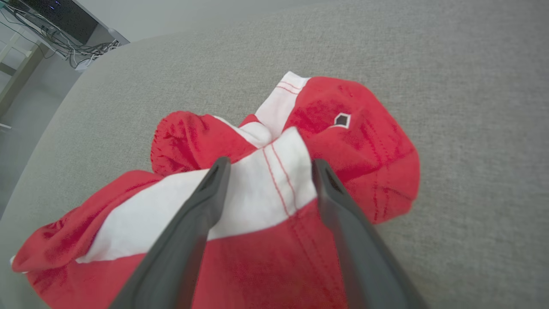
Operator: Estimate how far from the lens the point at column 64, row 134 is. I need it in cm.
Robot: 34.2 cm
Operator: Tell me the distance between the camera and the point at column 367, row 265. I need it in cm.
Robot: 5.9 cm
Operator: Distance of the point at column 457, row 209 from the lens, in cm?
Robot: 11.4 cm
